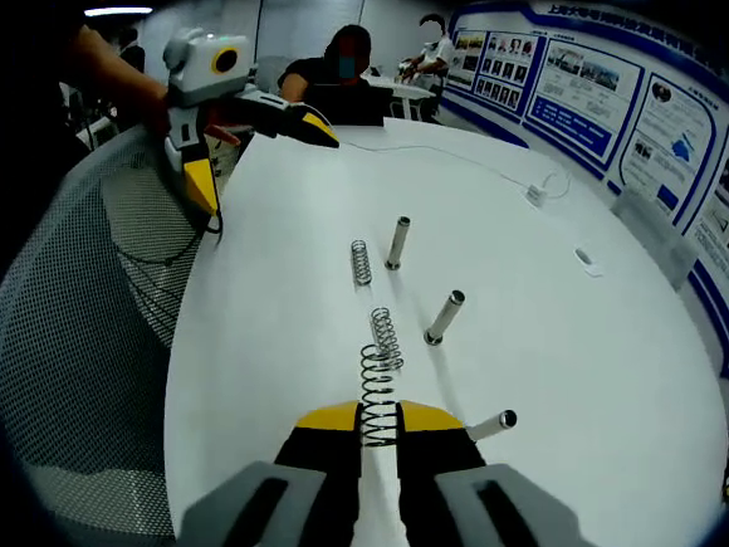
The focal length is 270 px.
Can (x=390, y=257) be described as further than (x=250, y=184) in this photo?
No

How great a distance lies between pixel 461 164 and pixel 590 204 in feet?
1.71

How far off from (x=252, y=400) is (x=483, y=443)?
17.6 cm

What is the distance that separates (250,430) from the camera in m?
0.15

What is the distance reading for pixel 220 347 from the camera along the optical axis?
18.8 centimetres

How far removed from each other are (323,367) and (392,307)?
8.5cm

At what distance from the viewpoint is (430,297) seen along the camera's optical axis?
0.833 feet

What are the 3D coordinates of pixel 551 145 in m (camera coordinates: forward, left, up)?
(1.870, -1.778, 1.267)

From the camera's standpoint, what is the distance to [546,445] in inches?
5.92

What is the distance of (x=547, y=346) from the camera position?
0.22m

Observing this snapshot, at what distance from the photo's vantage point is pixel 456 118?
3.41 m

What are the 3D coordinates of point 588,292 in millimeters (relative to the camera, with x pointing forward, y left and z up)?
(296, -340, -27)

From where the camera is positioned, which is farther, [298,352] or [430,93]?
[430,93]

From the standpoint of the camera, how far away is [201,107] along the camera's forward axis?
17.6 cm

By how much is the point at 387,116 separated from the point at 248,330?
2.39 metres

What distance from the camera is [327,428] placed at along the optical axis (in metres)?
0.08

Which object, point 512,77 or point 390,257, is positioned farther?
point 512,77
